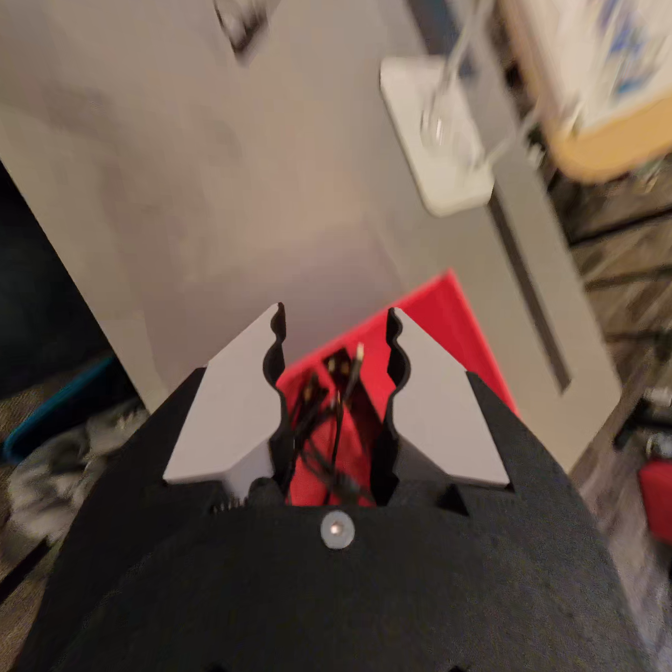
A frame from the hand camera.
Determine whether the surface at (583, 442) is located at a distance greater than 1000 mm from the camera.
No.
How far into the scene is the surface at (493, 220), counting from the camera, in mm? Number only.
496
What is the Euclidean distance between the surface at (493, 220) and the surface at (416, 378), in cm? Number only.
52.5
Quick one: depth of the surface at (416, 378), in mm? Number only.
88
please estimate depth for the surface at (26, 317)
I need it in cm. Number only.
28.3
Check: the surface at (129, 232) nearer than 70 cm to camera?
Yes.
